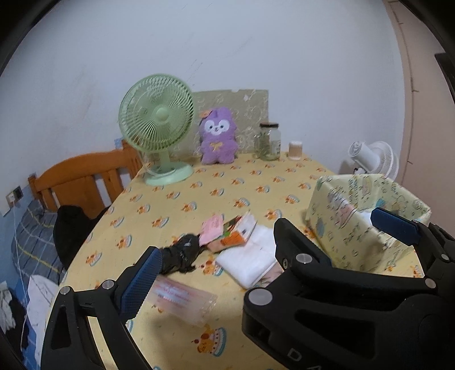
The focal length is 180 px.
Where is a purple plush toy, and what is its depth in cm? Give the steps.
Position in the image: (217, 129)
Edge pixels: (201, 137), (234, 134)
Size in pixels = √((234 − 201)² + (137 − 134)²) = 33 px
Real size ≈ 12.0 cm
Depth = focal length × real size ÷ size in pixels = 180 × 12.0 ÷ 33 = 65.5 cm
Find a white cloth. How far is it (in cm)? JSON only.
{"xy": [247, 262], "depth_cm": 21.2}
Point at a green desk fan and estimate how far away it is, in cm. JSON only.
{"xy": [157, 109], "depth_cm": 36.7}
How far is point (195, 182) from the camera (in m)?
0.508
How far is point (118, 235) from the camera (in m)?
0.308
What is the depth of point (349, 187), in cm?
26.5
